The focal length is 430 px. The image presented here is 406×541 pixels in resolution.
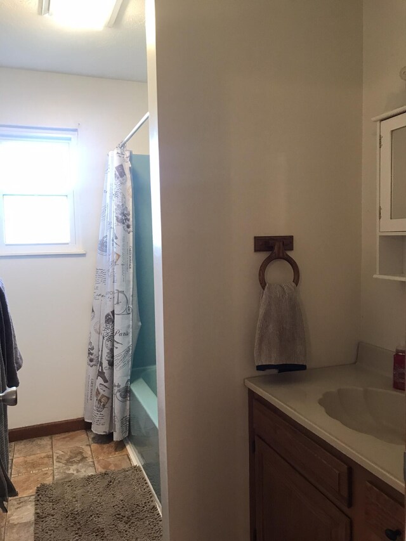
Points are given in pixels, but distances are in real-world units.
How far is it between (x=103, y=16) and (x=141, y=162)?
35.1 inches

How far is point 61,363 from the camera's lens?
9.82ft

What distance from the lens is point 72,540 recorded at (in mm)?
1930

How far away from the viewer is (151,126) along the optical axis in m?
1.55

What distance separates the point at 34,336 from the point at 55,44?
183 centimetres

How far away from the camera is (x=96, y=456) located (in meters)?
2.68

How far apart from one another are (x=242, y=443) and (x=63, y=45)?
2301 millimetres

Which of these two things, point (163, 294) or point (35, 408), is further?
point (35, 408)

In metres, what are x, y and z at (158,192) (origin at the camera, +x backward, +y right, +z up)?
(-1.50, -0.15, 0.27)

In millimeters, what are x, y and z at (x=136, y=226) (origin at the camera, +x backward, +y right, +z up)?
(-2781, -435, 285)

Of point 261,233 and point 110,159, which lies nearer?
point 261,233

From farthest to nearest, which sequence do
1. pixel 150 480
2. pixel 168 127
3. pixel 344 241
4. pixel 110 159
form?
pixel 110 159 → pixel 150 480 → pixel 344 241 → pixel 168 127

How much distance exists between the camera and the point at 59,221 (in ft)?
9.87

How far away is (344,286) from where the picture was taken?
1764mm

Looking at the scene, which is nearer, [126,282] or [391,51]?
[391,51]

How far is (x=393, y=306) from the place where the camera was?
1.62 metres

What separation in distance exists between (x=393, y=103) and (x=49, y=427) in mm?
2831

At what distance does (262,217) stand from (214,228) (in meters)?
0.20

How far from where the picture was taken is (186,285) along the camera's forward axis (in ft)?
5.07

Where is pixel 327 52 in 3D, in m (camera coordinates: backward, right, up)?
(-1.68, 0.49, 0.85)

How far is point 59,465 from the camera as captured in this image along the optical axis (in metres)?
2.58

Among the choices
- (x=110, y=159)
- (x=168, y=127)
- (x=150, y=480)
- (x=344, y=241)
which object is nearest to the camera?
(x=168, y=127)

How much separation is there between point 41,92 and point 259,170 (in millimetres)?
1946
